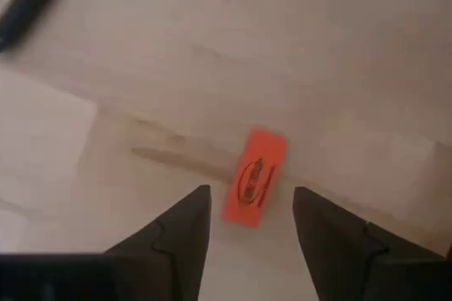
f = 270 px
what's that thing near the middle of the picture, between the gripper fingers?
it's a small orange rectangular block with dark markings on it.
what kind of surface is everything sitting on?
a light wooden surface
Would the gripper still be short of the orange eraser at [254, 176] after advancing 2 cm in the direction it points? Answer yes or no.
yes
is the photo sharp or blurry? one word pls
blurry
